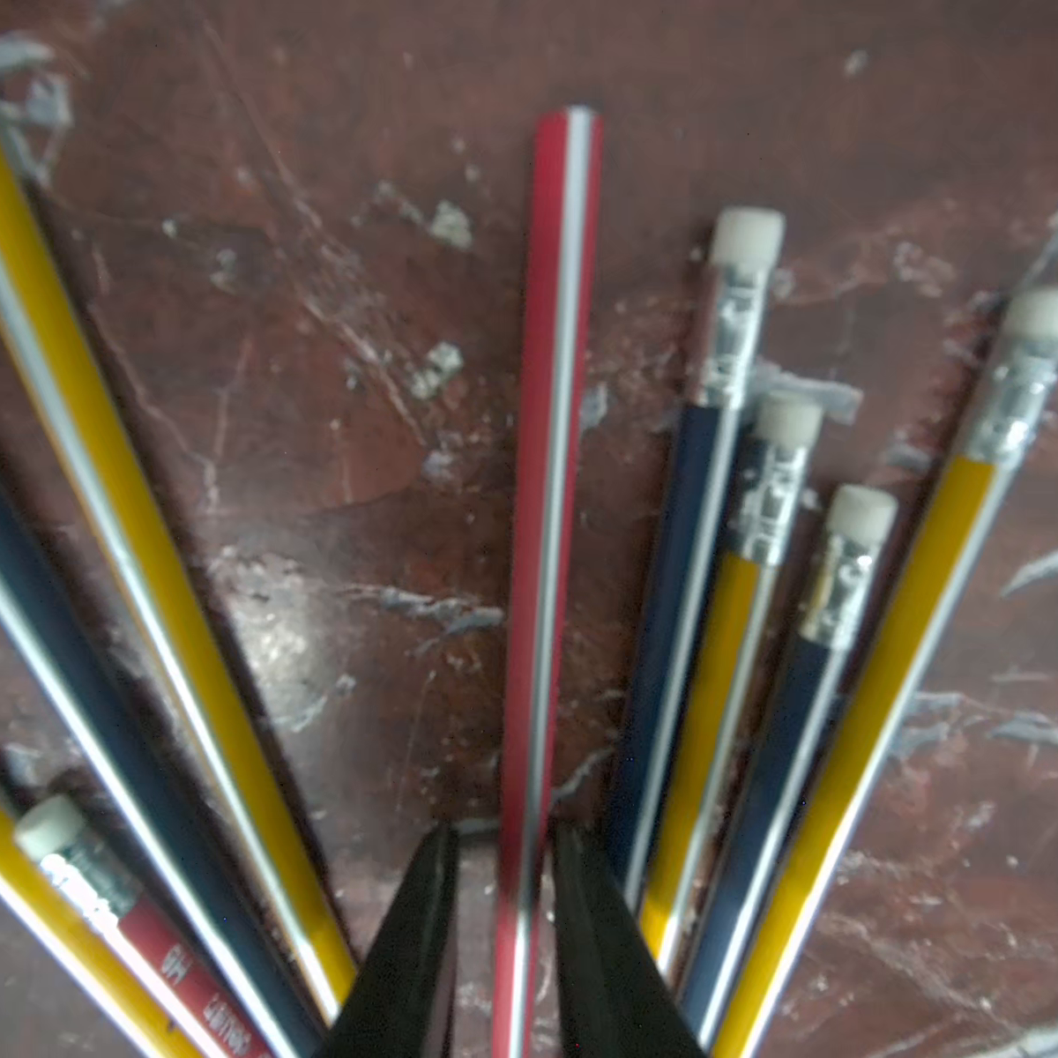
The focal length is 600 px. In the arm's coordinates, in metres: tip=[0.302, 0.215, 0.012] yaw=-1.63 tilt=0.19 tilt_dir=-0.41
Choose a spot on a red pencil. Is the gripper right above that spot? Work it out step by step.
Red pencil: at (548, 459)
Where the gripper would land: (508, 860)
Error right in the image ≈ 0.004 m
Error up in the image ≈ 0.062 m
Image right, in the arm's axes = (cos(yaw), sin(yaw)) = (cos(-1.63), sin(-1.63)) = (-0.059, -0.998)
Image up, in the arm's axes = (-sin(yaw), cos(yaw)) = (0.998, -0.059)
Move = error right × image right + error up × image up = 0.004 × (-0.059, -0.998) + 0.062 × (0.998, -0.059) = (0.062, -0.008) m
Target = tip + move = (0.302, 0.215) + (0.062, -0.008) = (0.364, 0.207) m
Distance to move = √(0.062² + (-0.008)²) = 0.063 m
Lined up (within 0.02 m)? 0.063 ≥ 0.02, so no
